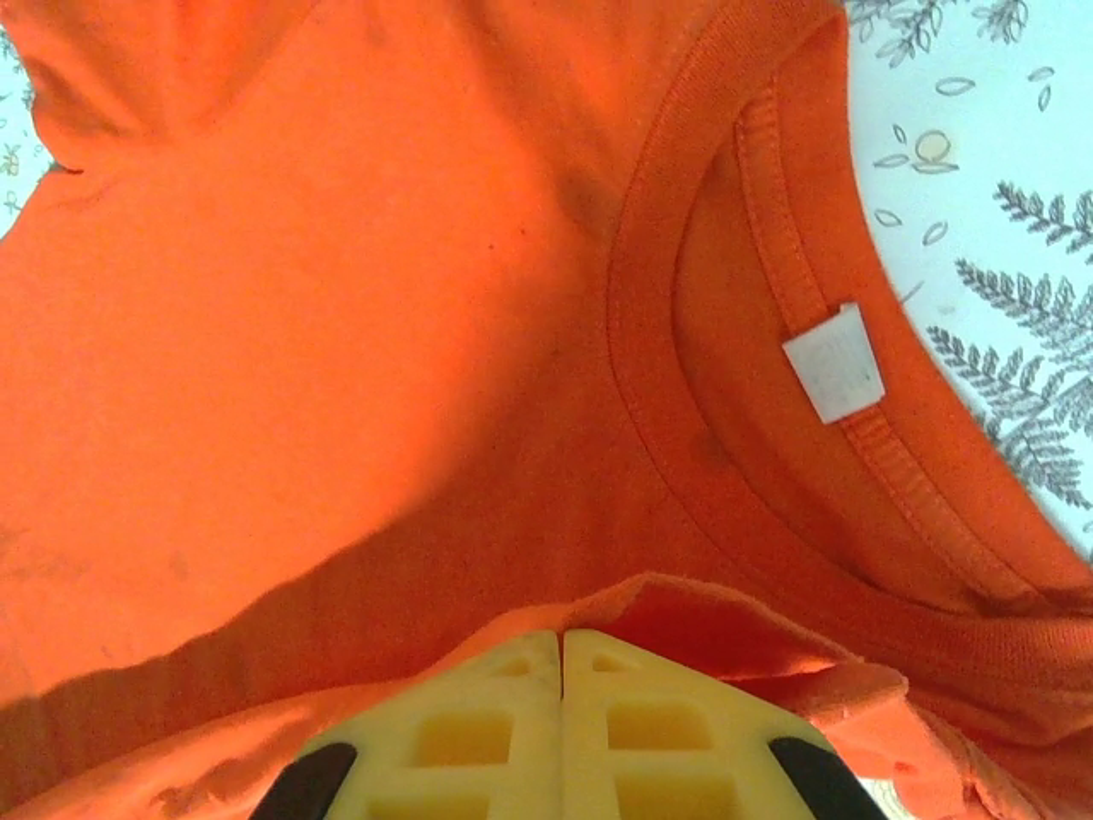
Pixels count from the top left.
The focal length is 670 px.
Which one's nearer, the orange cloth or the white label at (832,359)?
white label
Edge to edge, how wide is the white label at (832,359)? (Unit: mm) Leave out the unit.
20
I want to know how far the orange cloth at (400,388) is from the white label at (832,359). (Unit: mm) Leave out the unit.
145
